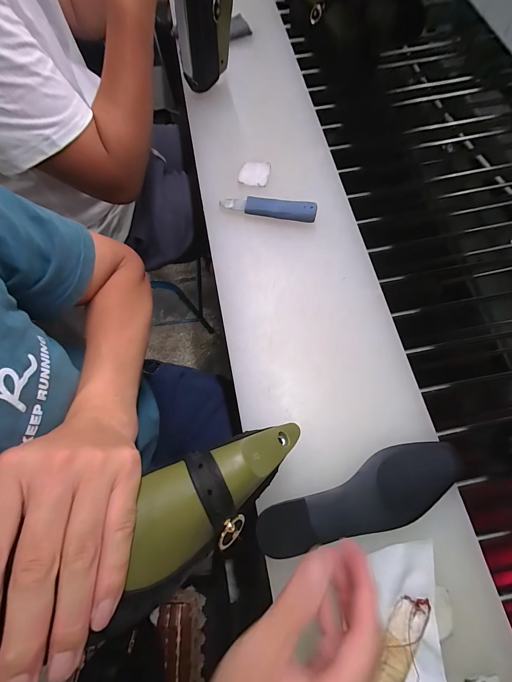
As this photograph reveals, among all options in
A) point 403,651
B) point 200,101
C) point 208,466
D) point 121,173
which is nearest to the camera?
point 208,466

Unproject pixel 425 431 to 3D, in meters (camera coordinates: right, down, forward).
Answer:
(0.212, 0.114, 0.363)

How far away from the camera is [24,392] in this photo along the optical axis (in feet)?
0.72

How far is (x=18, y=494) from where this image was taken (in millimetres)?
166

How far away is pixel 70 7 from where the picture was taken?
0.53 m

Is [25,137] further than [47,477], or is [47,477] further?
[25,137]

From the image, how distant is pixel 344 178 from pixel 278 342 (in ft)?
1.37

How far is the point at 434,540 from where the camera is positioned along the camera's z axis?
12.69 inches

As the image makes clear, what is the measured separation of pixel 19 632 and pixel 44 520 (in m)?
0.05

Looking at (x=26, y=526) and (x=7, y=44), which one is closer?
(x=26, y=526)

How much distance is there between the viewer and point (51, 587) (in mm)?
158

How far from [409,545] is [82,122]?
2.094ft

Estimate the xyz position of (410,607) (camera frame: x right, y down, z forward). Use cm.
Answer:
(16.0, 27.6, 30.0)

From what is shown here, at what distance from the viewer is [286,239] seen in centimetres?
46.0

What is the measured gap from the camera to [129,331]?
35.1 centimetres

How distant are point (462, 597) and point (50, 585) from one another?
0.38 m

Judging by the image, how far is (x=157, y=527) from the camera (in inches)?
7.85

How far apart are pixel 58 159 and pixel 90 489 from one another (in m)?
0.44

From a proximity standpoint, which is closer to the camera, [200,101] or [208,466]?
[208,466]

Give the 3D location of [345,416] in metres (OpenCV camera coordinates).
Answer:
(0.116, 0.099, 0.378)

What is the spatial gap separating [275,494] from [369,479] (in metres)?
0.12

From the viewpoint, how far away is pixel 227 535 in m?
0.24

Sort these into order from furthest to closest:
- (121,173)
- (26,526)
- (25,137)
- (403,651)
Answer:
1. (121,173)
2. (25,137)
3. (403,651)
4. (26,526)
